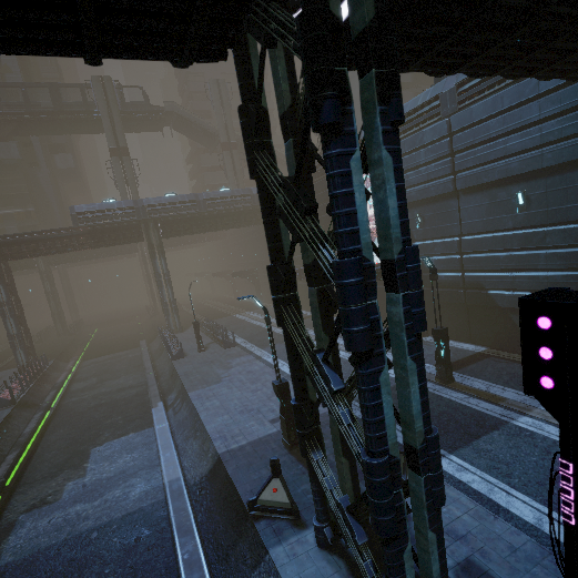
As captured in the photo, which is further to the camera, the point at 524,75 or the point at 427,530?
the point at 524,75

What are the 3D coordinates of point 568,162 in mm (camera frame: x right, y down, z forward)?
(10754, -4816, 14005)

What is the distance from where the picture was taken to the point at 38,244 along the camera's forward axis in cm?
3216

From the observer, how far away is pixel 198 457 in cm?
1420

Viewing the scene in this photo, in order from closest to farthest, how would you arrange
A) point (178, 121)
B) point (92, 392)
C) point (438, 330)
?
1. point (438, 330)
2. point (92, 392)
3. point (178, 121)

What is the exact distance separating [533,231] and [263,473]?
14823 mm

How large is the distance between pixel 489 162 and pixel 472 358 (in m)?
9.37

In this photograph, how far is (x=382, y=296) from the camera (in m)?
25.7

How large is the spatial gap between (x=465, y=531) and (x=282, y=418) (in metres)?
6.27

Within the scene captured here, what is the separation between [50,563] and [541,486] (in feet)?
46.4

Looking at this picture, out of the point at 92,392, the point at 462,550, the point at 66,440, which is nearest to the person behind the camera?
the point at 462,550

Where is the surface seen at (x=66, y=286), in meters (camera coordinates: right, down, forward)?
(-41.17, -0.21, 65.55)

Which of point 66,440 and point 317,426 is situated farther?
point 66,440

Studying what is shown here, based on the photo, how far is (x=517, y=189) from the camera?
16.1 metres

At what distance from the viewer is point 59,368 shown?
33.9 m

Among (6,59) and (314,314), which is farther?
(6,59)

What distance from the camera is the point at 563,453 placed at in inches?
138

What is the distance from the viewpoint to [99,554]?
10.3 metres

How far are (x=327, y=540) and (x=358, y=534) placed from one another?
185 centimetres

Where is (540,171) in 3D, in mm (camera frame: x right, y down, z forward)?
(10451, -4828, 15085)

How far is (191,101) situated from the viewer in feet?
208

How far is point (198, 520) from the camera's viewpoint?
36.0 feet

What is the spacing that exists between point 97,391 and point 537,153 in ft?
99.2
